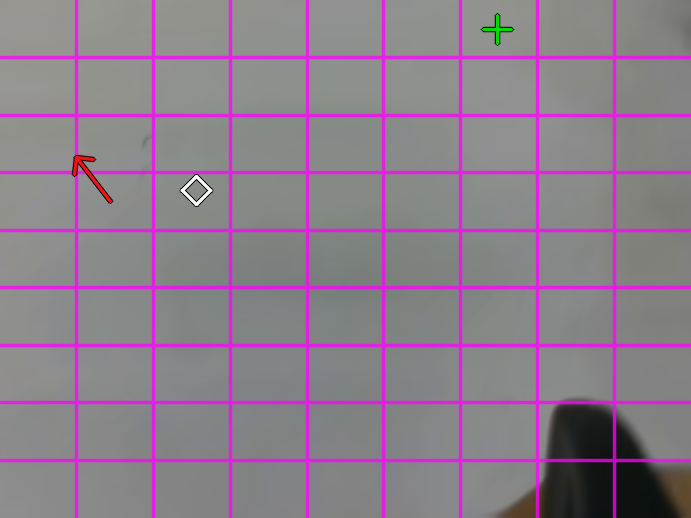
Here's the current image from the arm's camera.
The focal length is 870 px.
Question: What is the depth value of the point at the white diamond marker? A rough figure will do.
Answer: 53 centimetres

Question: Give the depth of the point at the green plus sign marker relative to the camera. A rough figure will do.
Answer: 58 centimetres

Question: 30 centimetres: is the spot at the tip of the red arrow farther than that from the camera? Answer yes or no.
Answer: yes

